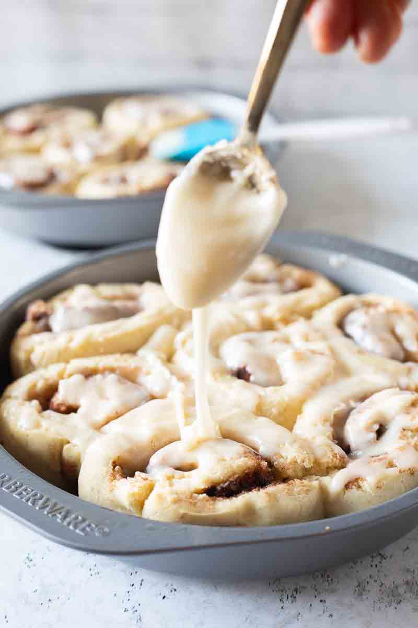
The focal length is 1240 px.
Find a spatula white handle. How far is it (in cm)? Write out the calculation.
Location: (335, 129)
Edge pixels: (260, 134), (411, 123)
Span in pixels = √((411 − 260)² + (134 − 123)²) = 151 px
Real span ≈ 10.2 cm
Distance from the camera = focal length × real span / span in pixels = 1240 × 10.2 / 151 = 83.8 cm
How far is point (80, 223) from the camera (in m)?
0.754
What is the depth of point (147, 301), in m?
0.648
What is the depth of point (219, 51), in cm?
101.4
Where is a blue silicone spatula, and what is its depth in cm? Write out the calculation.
Location: (285, 132)
Edge pixels: (151, 143), (411, 122)
Span in pixels = √((411 − 151)² + (143 − 122)²) = 261 px
Real span ≈ 17.8 cm
Distance from the camera = focal length × real span / span in pixels = 1240 × 17.8 / 261 = 84.6 cm
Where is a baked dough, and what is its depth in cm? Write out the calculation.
Location: (202, 471)
Edge pixels: (84, 461), (319, 482)
Span in pixels = √((319 − 84)² + (482 − 461)²) = 236 px
Real span ≈ 10.1 cm
Distance from the camera = focal length × real span / span in pixels = 1240 × 10.1 / 236 = 53.1 cm
